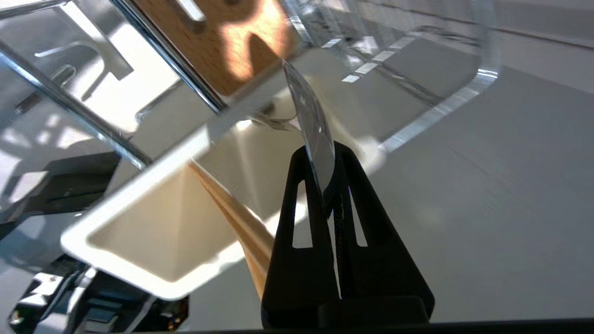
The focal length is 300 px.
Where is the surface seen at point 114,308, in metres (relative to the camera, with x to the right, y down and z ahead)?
(-0.392, 0.303, 0.668)

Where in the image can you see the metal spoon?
[311,125]

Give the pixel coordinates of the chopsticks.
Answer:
[242, 222]

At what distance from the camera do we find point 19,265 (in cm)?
56.6

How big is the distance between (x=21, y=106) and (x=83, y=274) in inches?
15.24

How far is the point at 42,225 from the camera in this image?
53.5 centimetres

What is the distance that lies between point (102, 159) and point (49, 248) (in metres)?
0.240

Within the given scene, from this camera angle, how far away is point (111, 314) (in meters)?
0.664

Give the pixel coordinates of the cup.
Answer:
(153, 222)

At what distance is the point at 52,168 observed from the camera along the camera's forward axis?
73.6cm

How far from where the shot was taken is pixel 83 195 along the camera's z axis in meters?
0.575

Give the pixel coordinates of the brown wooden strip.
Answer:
(218, 42)

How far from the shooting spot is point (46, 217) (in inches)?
20.83

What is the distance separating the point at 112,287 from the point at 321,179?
2.458 ft

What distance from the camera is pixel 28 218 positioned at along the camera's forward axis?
0.527 meters

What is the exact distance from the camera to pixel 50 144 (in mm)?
712

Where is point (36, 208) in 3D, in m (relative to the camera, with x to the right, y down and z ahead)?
(-0.454, 0.066, 0.538)
